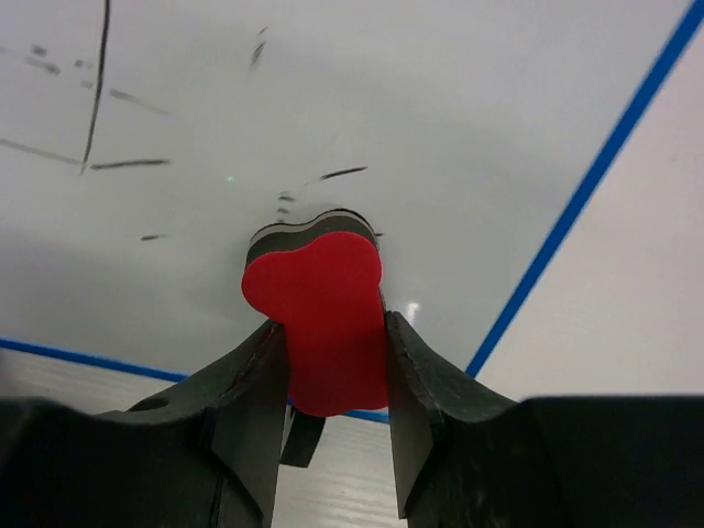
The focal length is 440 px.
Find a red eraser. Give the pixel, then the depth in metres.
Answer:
(316, 281), 0.128 metres

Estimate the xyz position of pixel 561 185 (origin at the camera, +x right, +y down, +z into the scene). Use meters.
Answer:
(0.072, -0.029, 0.151)

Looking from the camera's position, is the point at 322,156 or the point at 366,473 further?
the point at 366,473

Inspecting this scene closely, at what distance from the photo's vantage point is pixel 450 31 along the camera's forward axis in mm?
121

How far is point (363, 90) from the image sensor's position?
12.8 cm

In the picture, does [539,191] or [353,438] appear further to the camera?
[353,438]

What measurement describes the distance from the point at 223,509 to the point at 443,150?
115 mm

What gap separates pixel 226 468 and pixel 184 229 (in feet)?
0.317

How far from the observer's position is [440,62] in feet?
0.411

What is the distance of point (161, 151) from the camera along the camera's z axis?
134 millimetres

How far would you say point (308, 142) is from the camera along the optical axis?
0.135 meters

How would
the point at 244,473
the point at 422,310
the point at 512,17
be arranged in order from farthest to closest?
the point at 422,310, the point at 512,17, the point at 244,473

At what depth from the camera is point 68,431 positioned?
0.039 m

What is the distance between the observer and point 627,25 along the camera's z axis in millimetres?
124

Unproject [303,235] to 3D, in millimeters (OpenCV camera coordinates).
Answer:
(-15, -9, 131)

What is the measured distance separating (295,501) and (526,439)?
193 millimetres

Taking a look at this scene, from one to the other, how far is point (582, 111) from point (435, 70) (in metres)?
0.051

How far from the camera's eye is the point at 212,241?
0.153 meters
